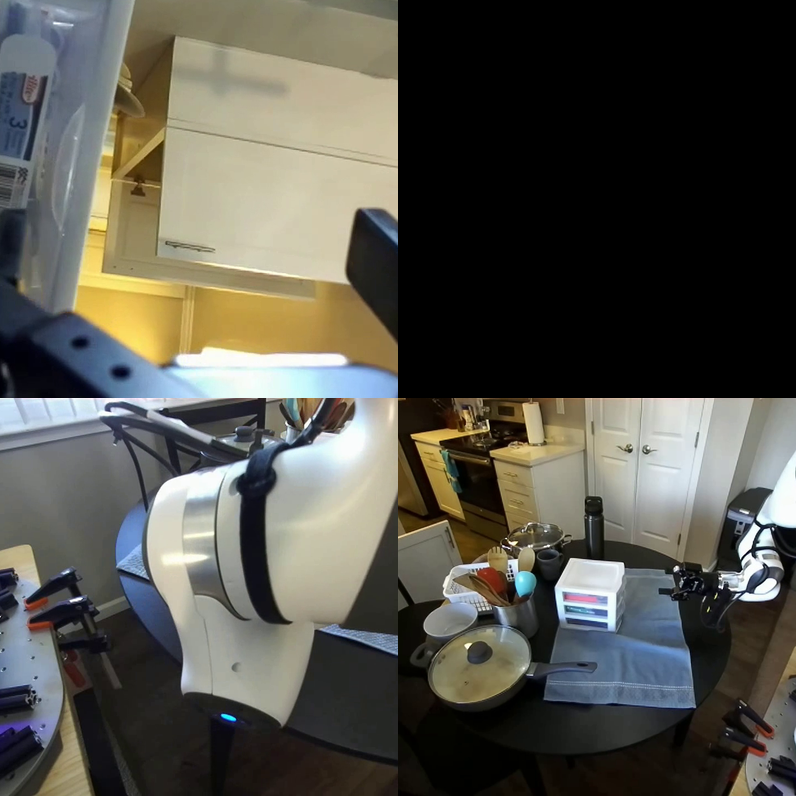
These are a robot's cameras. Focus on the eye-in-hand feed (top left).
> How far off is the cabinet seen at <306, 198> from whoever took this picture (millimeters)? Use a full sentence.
The distance from the camera to the cabinet seen at <306, 198> is 1955 mm.
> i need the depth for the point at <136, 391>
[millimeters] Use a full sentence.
In this image, the depth of the point at <136, 391> is roughly 81 mm.
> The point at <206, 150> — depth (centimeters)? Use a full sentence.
From where the picture was taken, the point at <206, 150> is about 187.9 cm away.
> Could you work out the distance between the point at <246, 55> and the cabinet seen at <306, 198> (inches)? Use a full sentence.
A straight line from the point at <246, 55> to the cabinet seen at <306, 198> would be 19.5 in long.
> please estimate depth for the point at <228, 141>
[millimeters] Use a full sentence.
The camera sees the point at <228, 141> at a depth of 1907 mm.
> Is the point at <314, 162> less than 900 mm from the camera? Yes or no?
no
